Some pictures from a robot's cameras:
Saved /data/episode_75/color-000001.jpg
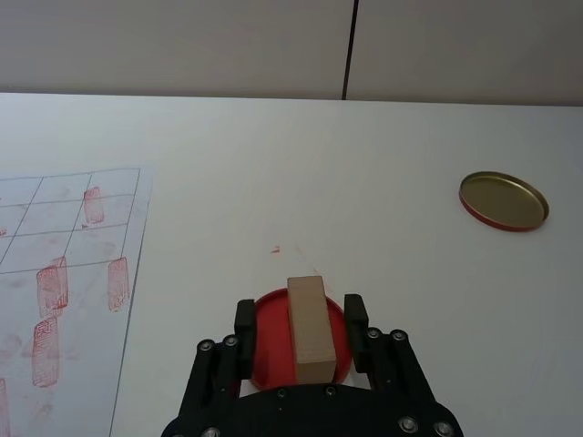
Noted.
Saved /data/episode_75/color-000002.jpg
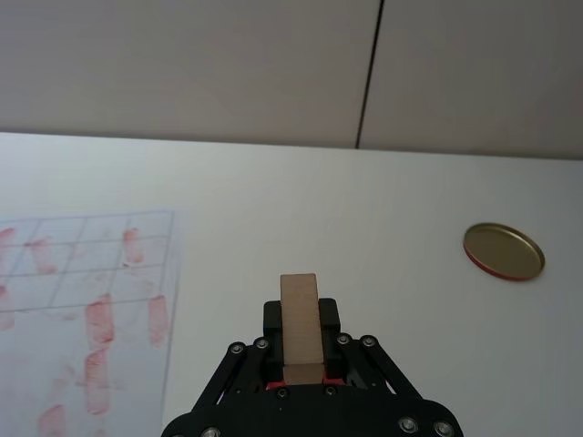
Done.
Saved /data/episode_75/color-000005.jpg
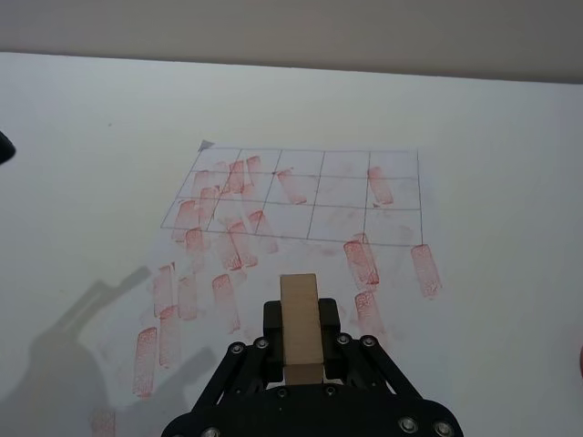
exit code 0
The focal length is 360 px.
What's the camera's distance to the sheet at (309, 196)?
about 28.0 cm
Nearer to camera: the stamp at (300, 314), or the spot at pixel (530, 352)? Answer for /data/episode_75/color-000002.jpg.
the stamp at (300, 314)
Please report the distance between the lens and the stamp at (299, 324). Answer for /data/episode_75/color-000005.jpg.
about 16.0 cm
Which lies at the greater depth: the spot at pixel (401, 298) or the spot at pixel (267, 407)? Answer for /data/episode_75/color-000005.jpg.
the spot at pixel (401, 298)
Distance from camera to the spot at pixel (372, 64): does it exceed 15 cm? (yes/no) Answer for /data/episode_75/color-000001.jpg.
yes
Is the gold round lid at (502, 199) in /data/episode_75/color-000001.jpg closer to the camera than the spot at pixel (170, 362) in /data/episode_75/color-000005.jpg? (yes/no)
no
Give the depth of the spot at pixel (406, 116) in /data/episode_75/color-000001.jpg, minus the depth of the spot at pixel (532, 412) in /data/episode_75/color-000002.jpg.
13.1 cm
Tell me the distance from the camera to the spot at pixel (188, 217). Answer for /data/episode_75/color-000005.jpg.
about 28.4 cm
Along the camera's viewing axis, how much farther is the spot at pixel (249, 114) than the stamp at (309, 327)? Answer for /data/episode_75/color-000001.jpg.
about 18.7 cm
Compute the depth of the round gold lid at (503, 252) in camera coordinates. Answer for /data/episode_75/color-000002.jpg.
about 30.0 cm
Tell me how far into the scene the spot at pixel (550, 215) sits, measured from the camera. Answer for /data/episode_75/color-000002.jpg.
about 33.8 cm
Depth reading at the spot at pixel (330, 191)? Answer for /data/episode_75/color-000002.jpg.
about 34.6 cm
